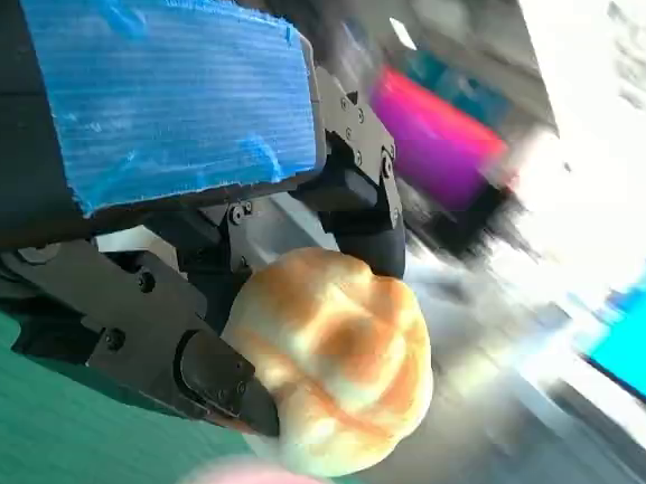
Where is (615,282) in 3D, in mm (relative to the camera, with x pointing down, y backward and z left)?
(106, -1144, -768)

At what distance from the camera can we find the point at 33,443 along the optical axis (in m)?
0.306

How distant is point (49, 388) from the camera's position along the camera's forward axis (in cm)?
34.8

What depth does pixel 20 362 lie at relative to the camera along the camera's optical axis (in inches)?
13.82

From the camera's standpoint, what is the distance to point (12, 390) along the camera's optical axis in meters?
0.329

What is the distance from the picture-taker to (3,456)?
0.947 feet

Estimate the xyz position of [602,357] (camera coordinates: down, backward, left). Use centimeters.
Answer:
(30.3, -114.1, -73.6)

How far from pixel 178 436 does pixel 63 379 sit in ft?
0.359

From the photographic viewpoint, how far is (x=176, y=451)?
37.4 centimetres

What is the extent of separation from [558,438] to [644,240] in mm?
567

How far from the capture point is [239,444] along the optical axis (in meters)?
0.425

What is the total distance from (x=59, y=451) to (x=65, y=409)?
3.7cm

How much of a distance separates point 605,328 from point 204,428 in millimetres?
1126

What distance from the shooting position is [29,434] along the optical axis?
0.310 metres

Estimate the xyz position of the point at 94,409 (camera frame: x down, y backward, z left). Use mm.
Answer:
(139, -358, 190)

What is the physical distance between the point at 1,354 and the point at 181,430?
161 millimetres

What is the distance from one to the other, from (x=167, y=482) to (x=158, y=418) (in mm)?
61

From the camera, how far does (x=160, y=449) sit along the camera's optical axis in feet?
1.201
